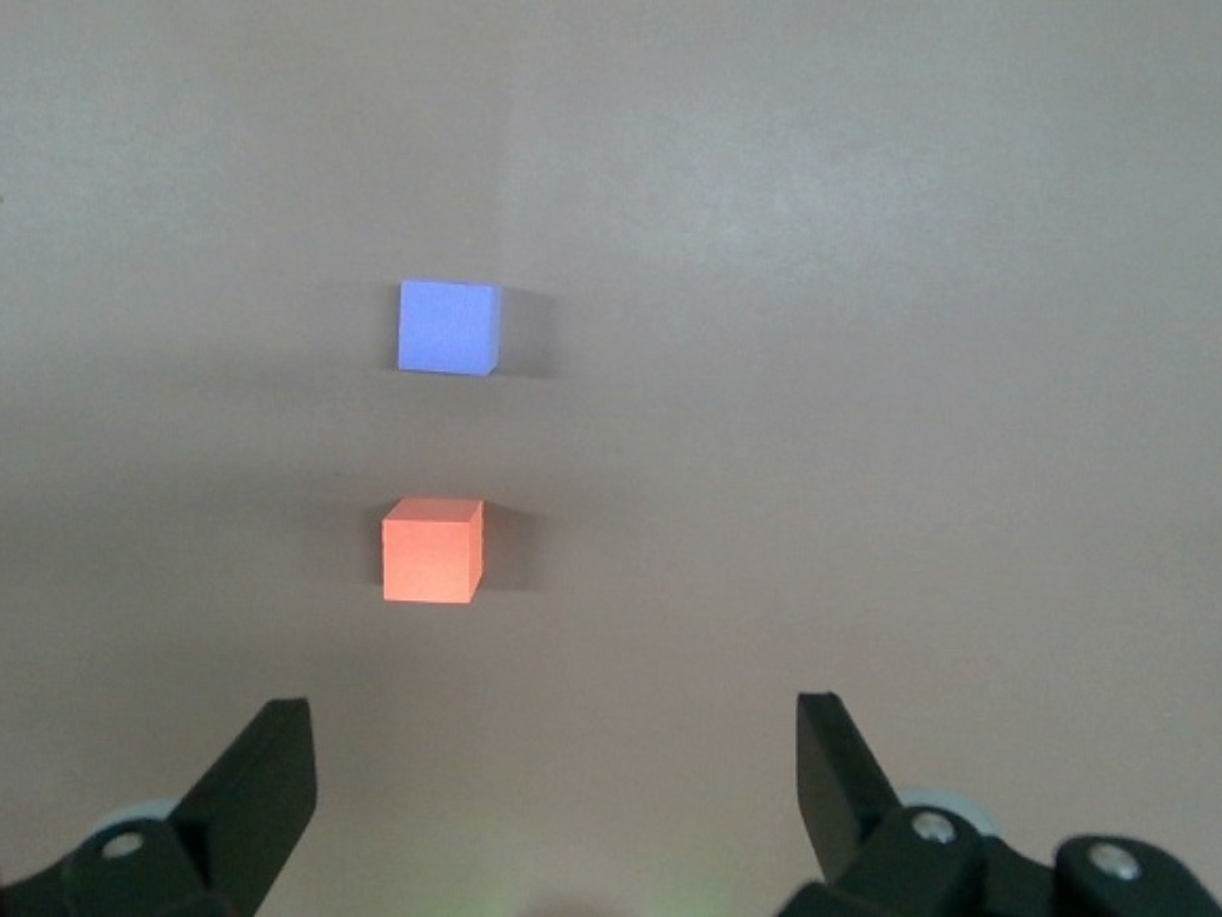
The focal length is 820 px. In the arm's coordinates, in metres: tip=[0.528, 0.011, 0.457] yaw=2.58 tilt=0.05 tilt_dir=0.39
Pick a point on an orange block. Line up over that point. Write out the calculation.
Orange block: at (431, 535)
Going straight down, the gripper lands at: (608, 392)
Gap right in the image ~ -0.125 m
Gap up in the image ~ -0.094 m
Image right, in the arm's axes = (cos(yaw), sin(yaw)) = (cos(2.58), sin(2.58)) = (-0.846, 0.533)
Image up, in the arm's axes = (-sin(yaw), cos(yaw)) = (-0.533, -0.846)
Move = gap right * image right + gap up * image up = -0.125 * (-0.846, 0.533) + (-0.094) * (-0.533, -0.846) = (0.156, 0.013) m
Goal = tip + move = (0.528, 0.011) + (0.156, 0.013) = (0.684, 0.024) m
Length of the move = sqrt(0.156**2 + 0.013**2) = 0.157 m
Lined up to begin with (within 0.02 m)? 0.157 >= 0.02, so no
